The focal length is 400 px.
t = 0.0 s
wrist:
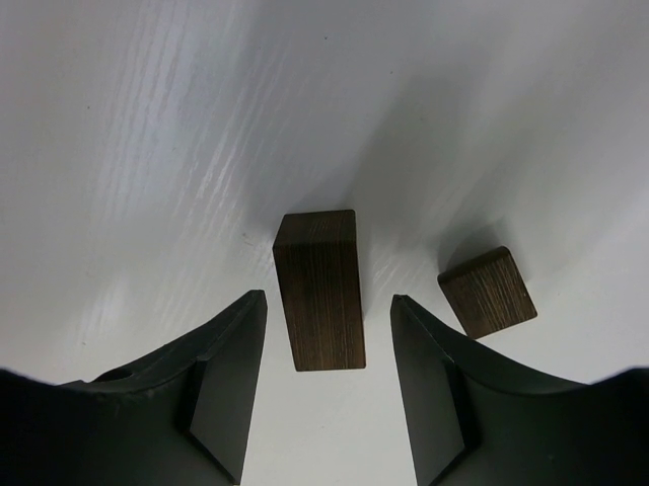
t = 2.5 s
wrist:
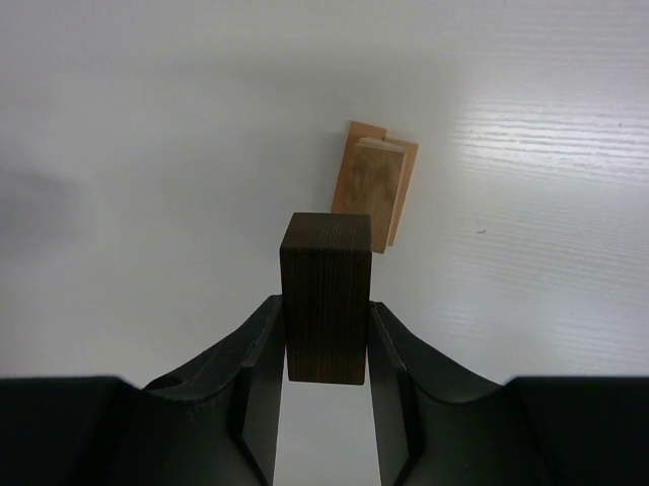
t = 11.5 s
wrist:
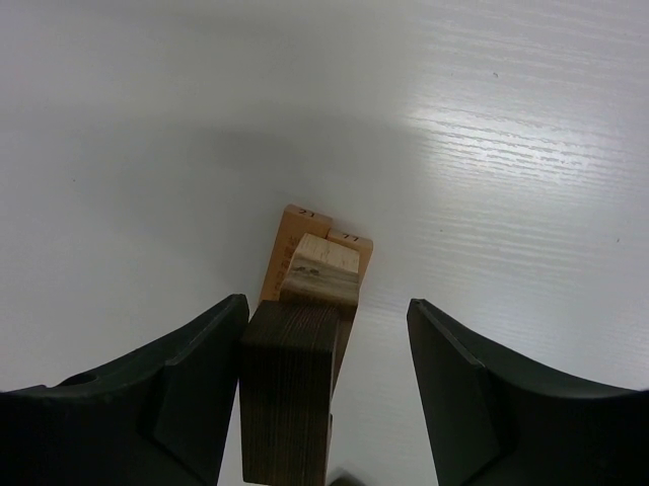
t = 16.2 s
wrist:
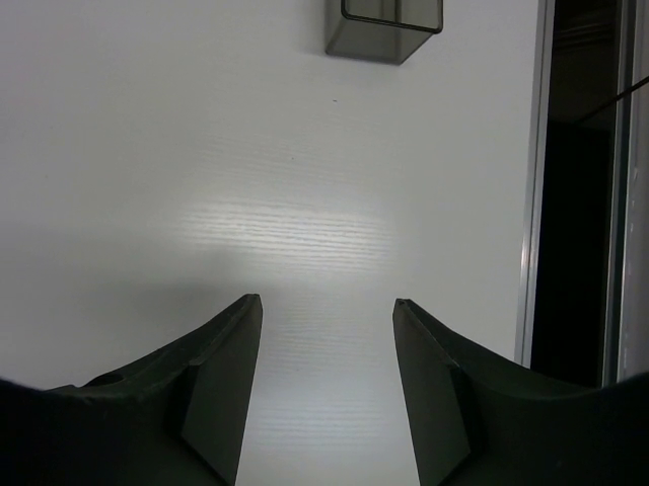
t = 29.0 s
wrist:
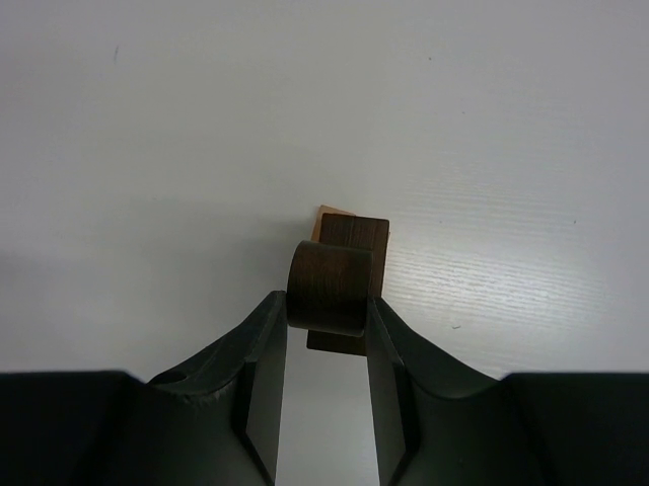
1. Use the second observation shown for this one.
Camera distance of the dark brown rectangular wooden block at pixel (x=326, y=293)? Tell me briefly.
132 mm or so.
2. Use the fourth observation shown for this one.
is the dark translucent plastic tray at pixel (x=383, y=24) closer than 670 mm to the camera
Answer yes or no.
yes
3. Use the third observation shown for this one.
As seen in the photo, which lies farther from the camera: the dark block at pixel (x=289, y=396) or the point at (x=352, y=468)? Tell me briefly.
My answer is the point at (x=352, y=468).
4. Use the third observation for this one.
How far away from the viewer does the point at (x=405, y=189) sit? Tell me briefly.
I'd estimate 205 mm.
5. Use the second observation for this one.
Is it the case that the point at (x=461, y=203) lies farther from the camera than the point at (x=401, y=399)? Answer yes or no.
yes
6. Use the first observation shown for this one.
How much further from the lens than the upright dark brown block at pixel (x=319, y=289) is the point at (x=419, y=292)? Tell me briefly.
Depth difference is 47 mm.
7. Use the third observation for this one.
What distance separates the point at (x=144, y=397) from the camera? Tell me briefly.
Somewhere near 67 mm.
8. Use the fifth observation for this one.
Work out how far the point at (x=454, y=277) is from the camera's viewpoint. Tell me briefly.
270 mm.
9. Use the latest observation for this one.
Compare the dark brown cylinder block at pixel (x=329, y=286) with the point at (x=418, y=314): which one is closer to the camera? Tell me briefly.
The dark brown cylinder block at pixel (x=329, y=286) is in front.
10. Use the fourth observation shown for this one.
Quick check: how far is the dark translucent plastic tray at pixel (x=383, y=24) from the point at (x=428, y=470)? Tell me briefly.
Looks like 287 mm.
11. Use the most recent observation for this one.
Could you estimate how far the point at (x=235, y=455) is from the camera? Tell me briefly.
69 mm, roughly.
